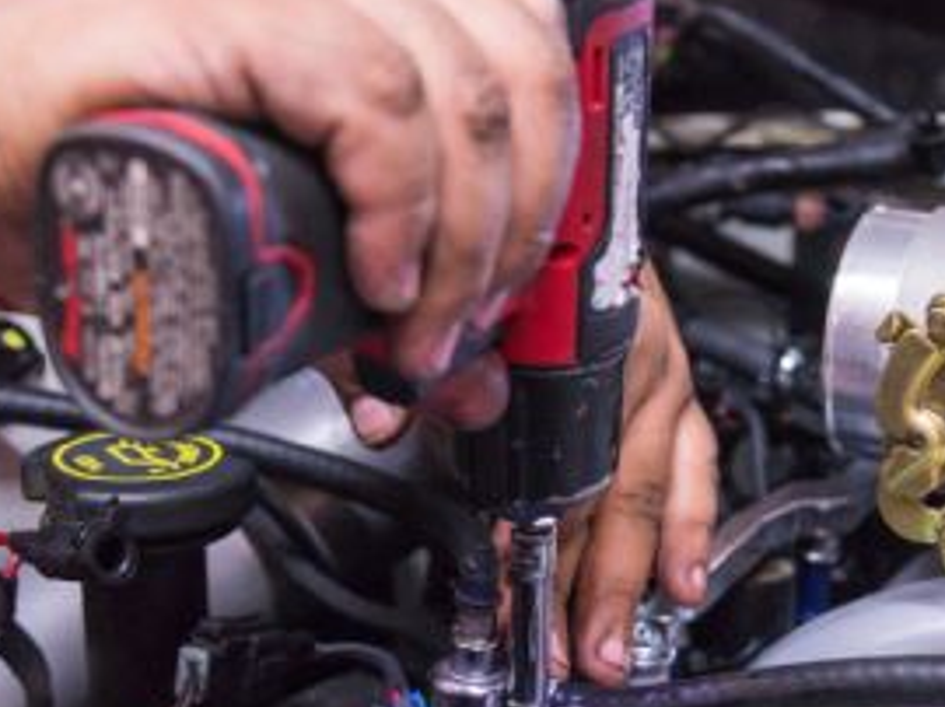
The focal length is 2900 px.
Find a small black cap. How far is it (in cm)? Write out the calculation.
Position in the image: (145, 484)
Endpoints: (22, 474), (253, 498)
Apparent size = sqrt((253 - 22)**2 + (498 - 474)**2) = 232 px
True size ~ 5.8 cm
Distance = focal length * true size / apparent size = 2900 * 5.8 / 232 = 72.5 cm
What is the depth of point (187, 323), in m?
0.56
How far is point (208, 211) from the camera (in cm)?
55.0
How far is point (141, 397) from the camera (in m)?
0.56
